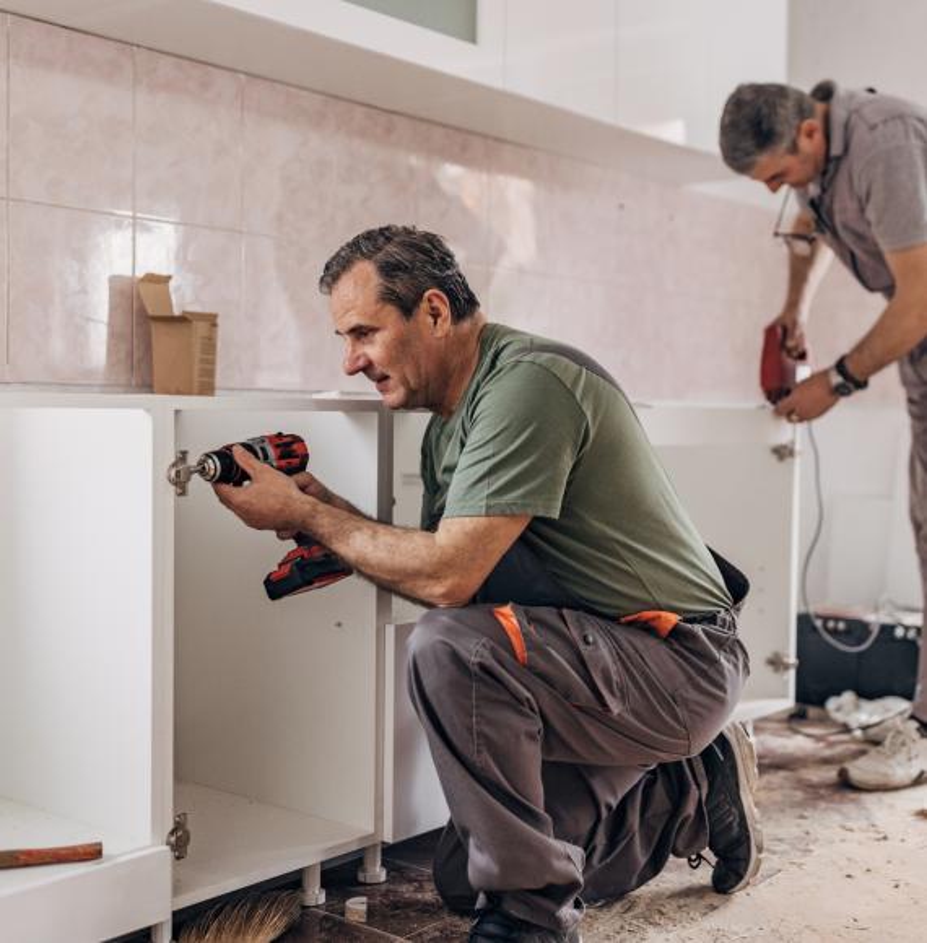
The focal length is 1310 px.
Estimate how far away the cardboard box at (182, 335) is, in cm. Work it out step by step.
Edge pixels: (168, 275), (187, 395)
Actual size ≈ 18.9 cm
Size in the image = √((187 − 168)² + (395 − 275)²) = 121 px
Depth = focal length × actual size / size in the image = 1310 × 18.9 / 121 = 204.6 cm
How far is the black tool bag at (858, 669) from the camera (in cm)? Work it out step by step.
Edge pixels: (796, 656), (918, 656)
Actual size ≈ 30.8 cm
Size in the image = 918 − 796 = 122 px
Depth = focal length × actual size / size in the image = 1310 × 30.8 / 122 = 330.7 cm
